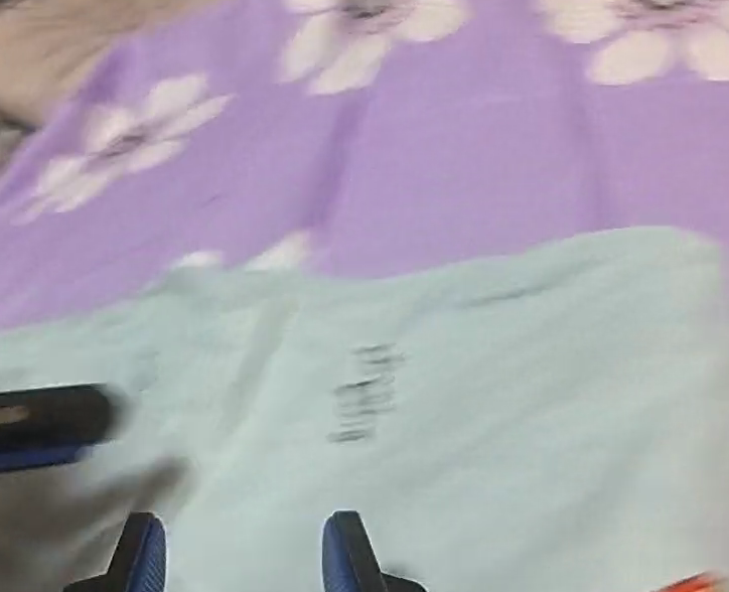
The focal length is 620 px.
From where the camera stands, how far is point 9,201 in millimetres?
647

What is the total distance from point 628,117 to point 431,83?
167 mm

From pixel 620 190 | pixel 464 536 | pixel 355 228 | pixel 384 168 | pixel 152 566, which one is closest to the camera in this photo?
pixel 152 566

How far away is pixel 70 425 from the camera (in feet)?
0.48

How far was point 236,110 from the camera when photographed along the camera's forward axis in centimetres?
60.4

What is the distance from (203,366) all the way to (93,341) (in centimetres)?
9.1

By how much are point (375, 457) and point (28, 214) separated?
0.56m

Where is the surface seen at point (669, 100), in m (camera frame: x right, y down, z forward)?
(0.198, -0.128, 0.351)

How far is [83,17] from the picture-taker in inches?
37.49

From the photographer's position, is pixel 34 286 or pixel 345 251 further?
pixel 34 286

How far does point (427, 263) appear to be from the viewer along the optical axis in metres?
0.29

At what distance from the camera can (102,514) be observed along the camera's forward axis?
0.21 meters

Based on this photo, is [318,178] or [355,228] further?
[318,178]

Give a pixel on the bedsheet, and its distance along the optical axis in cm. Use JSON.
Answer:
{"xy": [454, 135], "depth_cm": 39.4}

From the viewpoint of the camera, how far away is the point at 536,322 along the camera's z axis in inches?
8.15

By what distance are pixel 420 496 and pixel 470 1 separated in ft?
1.57

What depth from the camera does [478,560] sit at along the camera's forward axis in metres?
0.15

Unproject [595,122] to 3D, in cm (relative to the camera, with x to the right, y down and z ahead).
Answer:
(14.4, -10.8, 35.5)
